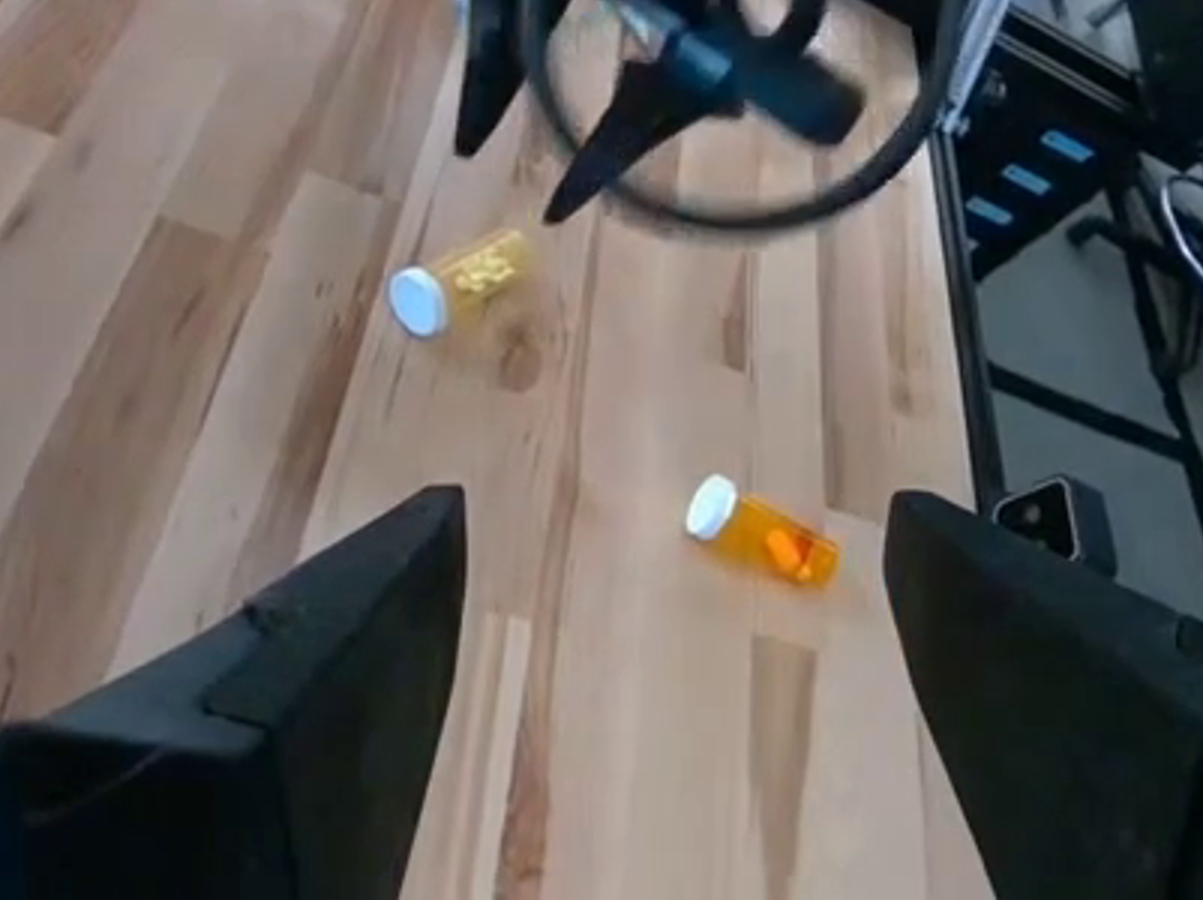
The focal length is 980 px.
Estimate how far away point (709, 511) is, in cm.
40.5
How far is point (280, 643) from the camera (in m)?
0.068
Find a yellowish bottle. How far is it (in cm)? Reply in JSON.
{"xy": [436, 289], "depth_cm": 39.0}
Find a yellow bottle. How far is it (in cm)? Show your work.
Location: (736, 523)
Endpoints: (693, 497), (829, 579)
Span in the image = √((829 − 693)² + (579 − 497)²) = 159 px
Physical span ≈ 6.9 cm
Distance from the camera = focal length × physical span / span in the image = 980 × 6.9 / 159 = 42.5 cm
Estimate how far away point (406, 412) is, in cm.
37.7
